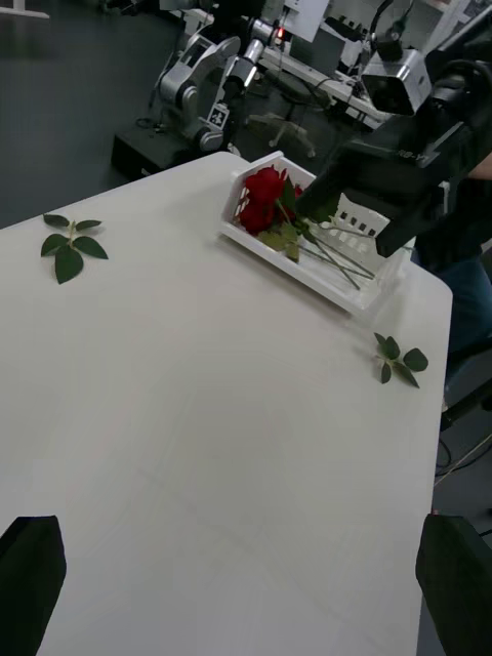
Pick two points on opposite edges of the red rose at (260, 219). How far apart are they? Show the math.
True size: about 6.6 cm
Opposite edges: (240, 214), (272, 222)
Size in pixels = sqrt((272 - 240)^2 + (222 - 214)^2) = 33 px
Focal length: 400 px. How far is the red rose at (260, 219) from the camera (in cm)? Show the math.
Distance from the camera = focal length * true size / size in pixels = 400 * 6.6 / 33 = 80.0 cm
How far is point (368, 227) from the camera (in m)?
0.907
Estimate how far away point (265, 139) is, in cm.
369.9
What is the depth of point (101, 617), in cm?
33.0
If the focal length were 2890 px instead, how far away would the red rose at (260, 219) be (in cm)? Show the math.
Distance from the camera = focal length * true size / size in pixels = 2890 * 6.6 / 33 = 578.0 cm
